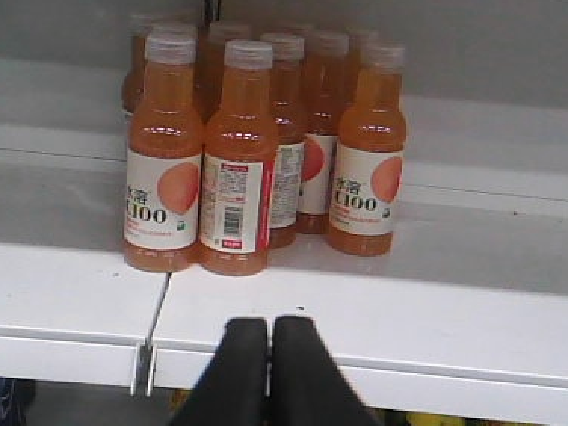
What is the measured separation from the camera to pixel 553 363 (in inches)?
22.74

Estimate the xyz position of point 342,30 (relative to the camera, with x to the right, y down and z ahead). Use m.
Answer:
(0.063, -0.199, 0.810)

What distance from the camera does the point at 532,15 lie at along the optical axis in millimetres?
801

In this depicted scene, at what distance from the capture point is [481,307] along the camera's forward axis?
64.9 centimetres

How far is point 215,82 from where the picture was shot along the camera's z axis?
0.632 metres

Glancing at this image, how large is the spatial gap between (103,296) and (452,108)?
452mm

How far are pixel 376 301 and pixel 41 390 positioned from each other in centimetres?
51.7

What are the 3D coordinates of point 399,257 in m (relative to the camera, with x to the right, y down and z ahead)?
(0.111, 0.043, 0.725)

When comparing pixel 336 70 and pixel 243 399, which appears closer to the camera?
pixel 243 399

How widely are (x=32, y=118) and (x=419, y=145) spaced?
44.0 centimetres

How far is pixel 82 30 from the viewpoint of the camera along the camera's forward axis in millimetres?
806

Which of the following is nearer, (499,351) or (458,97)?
(499,351)

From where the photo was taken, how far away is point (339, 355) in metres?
0.554

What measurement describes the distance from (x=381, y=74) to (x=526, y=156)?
27.7 cm

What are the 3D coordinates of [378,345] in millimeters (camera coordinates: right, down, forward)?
(71, 101, 574)

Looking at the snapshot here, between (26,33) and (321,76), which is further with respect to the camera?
(26,33)

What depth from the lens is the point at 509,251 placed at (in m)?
0.769

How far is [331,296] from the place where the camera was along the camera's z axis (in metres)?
0.637

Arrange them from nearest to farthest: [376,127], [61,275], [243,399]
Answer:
[243,399], [61,275], [376,127]

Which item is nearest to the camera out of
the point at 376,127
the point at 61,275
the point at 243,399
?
the point at 243,399

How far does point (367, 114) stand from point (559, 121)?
28.6 cm

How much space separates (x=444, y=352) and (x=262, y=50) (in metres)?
0.276

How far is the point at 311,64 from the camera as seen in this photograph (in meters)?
0.720
